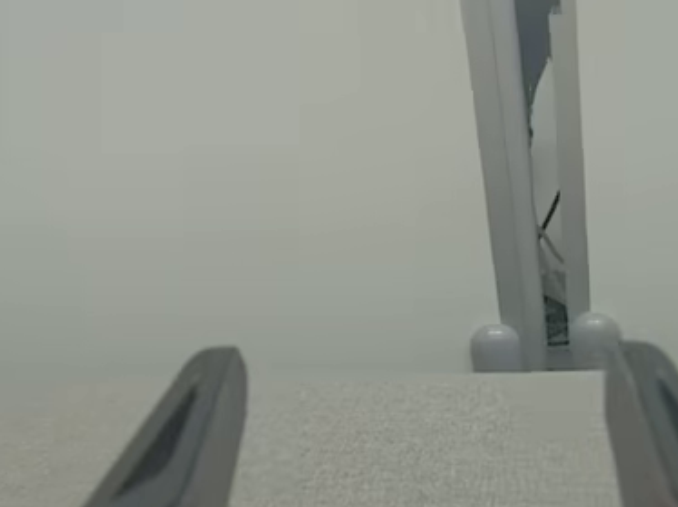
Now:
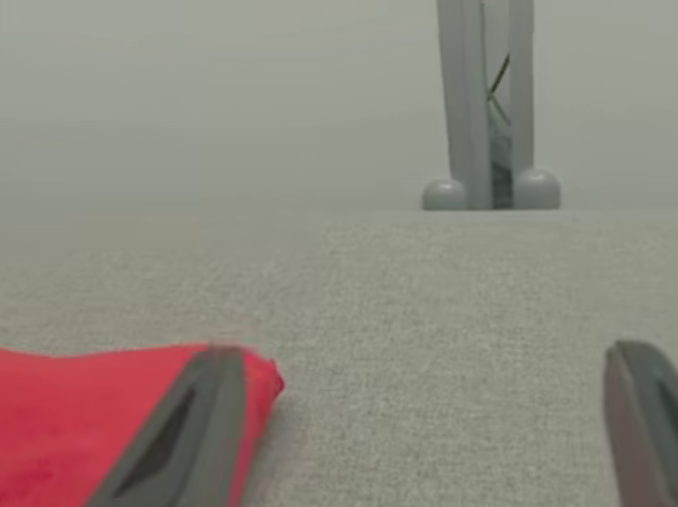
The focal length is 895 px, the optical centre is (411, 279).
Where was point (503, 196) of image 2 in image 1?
[558, 338]
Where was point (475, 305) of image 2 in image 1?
[524, 502]
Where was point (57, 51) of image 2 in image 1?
[90, 204]
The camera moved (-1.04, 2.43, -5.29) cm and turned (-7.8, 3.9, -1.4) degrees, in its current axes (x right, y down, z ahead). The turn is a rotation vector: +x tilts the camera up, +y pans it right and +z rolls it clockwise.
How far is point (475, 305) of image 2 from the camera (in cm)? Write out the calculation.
Same point in image 1: (524, 502)
Lens distortion: small
With the camera's turn undone = (524, 502) rotated by (7.8, -3.9, 1.4) degrees = (457, 377)
Parallax in y = 377 - 305 = 72 px
Pixels from centre = 377 - 279 = 98 px
Depth = (focal length * move down - pixels from centre * move ahead) / parallax = (895 * 2.43 - 98 * (-5.29)) / 72 = (2174.85 - (-518.42)) / 72 = 2693.27 / 72 = 37.4 cm
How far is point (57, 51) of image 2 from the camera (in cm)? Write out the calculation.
Same point in image 1: (90, 204)
Lens distortion: small
With the camera's turn undone = (90, 204) rotated by (7.8, -3.9, 1.4) degrees = (15, 66)
Parallax in x = 15 - 57 = -42 px
Pixels from centre = 15 - 411 = -396 px
Depth = (focal length * move right - pixels from centre * move ahead) / parallax = (895 * (-1.04) - (-396) * (-5.29)) / (-42) = (-930.8 - 2094.84) / (-42) = -3025.64 / (-42) = 72.0 cm
